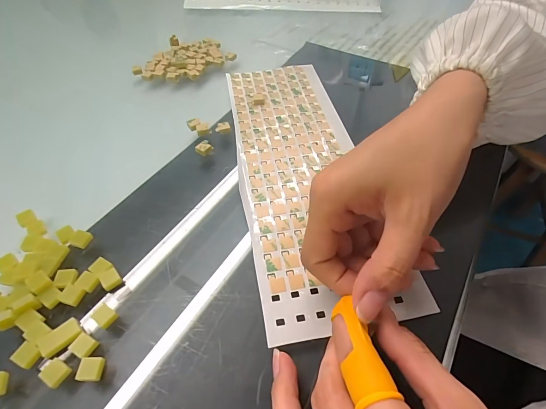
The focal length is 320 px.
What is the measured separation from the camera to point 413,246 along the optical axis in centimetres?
14.2

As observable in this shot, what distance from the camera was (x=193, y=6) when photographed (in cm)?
46.6

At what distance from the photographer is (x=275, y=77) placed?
0.345 m

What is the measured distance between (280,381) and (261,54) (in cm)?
37.2

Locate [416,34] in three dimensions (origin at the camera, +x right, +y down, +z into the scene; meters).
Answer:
(0.189, -0.224, 0.415)

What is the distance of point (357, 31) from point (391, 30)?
4.8 centimetres

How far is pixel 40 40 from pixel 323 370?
111.2cm

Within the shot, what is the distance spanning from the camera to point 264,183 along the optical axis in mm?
250

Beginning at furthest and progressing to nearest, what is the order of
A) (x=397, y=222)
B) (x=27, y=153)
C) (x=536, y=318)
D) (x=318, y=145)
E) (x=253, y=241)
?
1. (x=27, y=153)
2. (x=536, y=318)
3. (x=318, y=145)
4. (x=253, y=241)
5. (x=397, y=222)

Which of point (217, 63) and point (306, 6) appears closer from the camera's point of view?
point (217, 63)

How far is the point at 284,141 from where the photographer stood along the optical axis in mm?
281

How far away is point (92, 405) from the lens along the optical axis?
2.539 feet

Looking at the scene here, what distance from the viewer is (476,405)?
130 mm

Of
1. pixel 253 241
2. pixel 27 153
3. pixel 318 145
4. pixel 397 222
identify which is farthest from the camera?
pixel 27 153

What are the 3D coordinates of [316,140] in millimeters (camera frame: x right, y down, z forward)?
(39, -57, 281)

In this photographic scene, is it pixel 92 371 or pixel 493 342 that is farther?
pixel 493 342

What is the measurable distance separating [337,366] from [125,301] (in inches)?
35.18

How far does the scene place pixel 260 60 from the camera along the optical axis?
0.395 metres

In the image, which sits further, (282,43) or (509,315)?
(282,43)

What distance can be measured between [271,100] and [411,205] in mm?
215

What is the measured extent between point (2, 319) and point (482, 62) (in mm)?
305

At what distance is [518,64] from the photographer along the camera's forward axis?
0.177m

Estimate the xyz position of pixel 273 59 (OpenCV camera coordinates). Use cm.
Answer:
(0.1, -18.2, 39.5)
